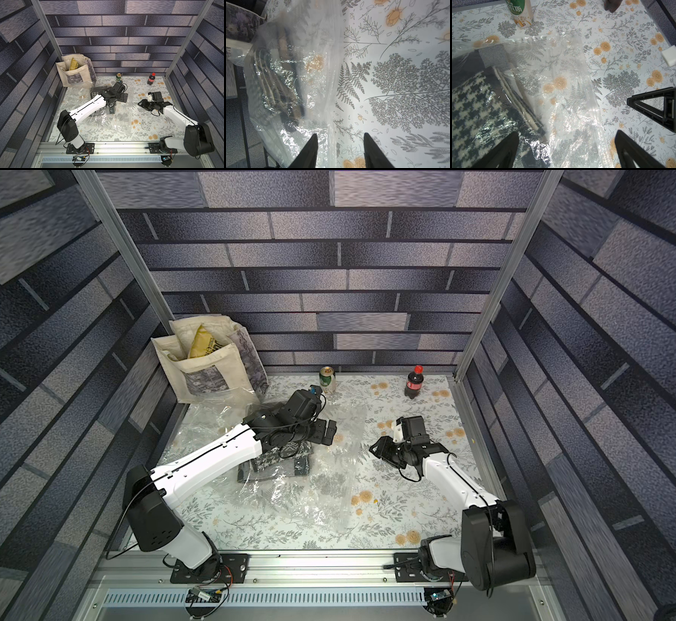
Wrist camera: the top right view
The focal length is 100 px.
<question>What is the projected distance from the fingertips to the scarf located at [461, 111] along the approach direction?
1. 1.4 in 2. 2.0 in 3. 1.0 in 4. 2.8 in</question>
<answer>4.</answer>
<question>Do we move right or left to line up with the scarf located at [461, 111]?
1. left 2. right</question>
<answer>1.</answer>
